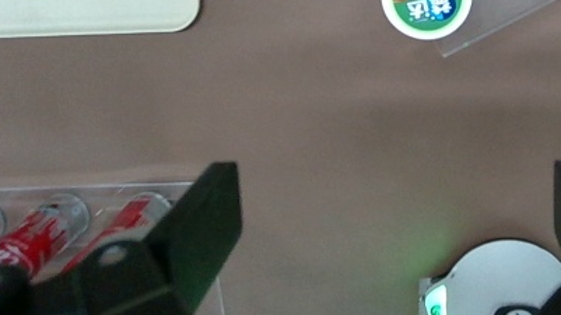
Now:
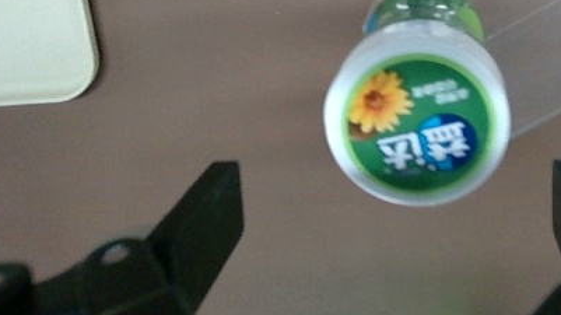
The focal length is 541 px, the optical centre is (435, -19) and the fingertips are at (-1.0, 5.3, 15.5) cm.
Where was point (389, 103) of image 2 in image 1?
out of view
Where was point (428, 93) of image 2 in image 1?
out of view
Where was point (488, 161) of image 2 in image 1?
[461, 15]
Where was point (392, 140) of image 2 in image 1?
[414, 3]
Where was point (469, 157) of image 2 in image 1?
[451, 13]
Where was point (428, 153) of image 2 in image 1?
[431, 10]
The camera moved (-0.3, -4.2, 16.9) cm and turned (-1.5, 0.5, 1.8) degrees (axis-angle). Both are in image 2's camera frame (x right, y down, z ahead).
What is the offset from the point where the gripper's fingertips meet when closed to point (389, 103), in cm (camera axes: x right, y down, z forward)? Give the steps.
Match in image 1: out of view, so can't triangulate
Depth ≈ 15.6 cm
Right of the camera = (x − centre x) × depth / focal length = (389 − 435) × 15.6 / 541 = -1.3 cm
Down from the camera = (y − centre y) × depth / focal length = (103 − (-19)) × 15.6 / 541 = 3.5 cm
Offset = (right, down, depth) − fingertips = (-1.3, 3.5, 15.6) − (-1.0, 5.3, 15.5) = (-0.3, -1.8, 0.1) cm
Is that point where the fingertips would close? maybe
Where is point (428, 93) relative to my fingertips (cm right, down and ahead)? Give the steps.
Match in image 1: out of view, so can't triangulate
Depth ≈ 15.5 cm
Right of the camera = (x − centre x) × depth / focal length = (428 − 435) × 15.5 / 541 = -0.2 cm
Down from the camera = (y − centre y) × depth / focal length = (93 − (-19)) × 15.5 / 541 = 3.2 cm
Offset = (right, down, depth) − fingertips = (-0.2, 3.2, 15.5) − (-1.0, 5.3, 15.5) = (0.8, -2.1, 0.0) cm
Is that point where the fingertips would close? no
